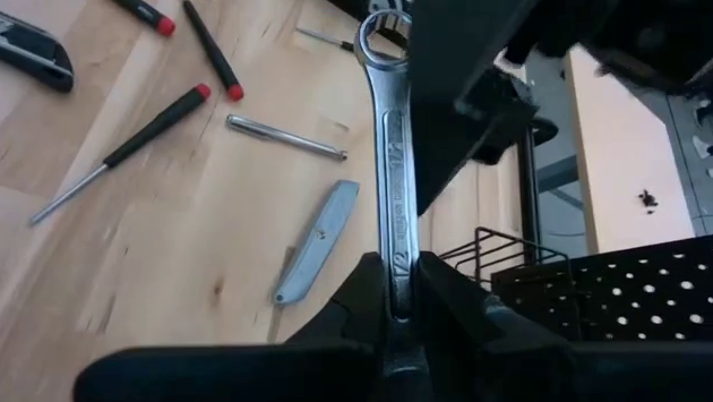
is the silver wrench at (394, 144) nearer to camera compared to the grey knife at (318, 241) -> Yes.
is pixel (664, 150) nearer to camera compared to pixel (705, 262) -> No.
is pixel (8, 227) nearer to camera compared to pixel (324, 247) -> Yes.
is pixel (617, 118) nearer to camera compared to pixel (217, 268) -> No.
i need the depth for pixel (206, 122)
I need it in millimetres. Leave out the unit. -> 337
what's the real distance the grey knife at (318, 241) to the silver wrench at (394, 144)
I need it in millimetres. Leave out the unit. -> 244
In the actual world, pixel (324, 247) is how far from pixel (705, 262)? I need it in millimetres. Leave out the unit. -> 313
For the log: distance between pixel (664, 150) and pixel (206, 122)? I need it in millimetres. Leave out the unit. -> 1660
